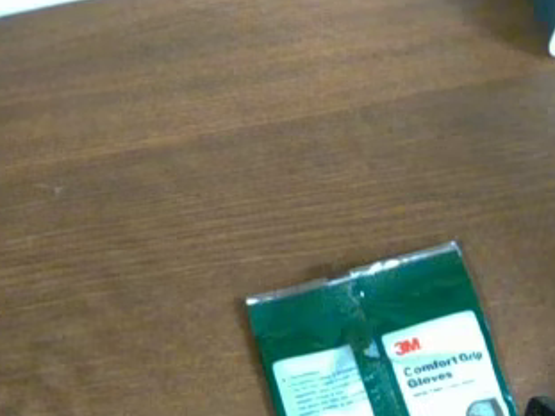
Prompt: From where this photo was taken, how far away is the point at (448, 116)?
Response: It's roughly 43.1 cm from the lens.

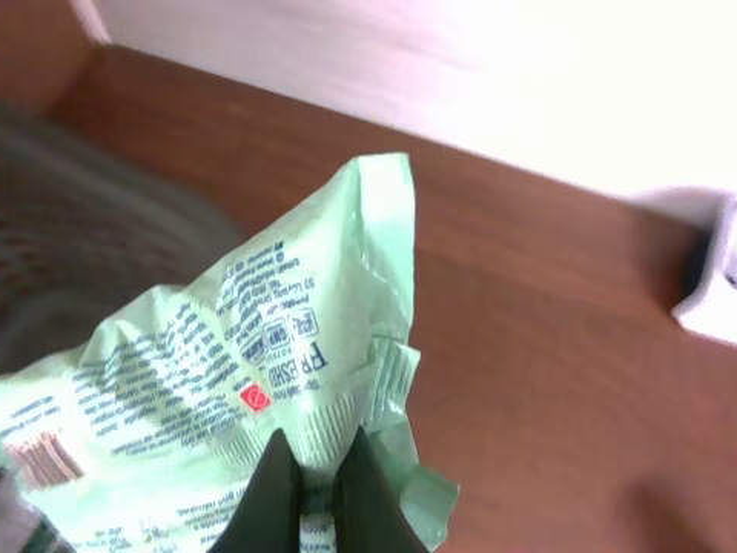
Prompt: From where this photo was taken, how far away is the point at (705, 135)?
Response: It's roughly 52.1 cm from the lens.

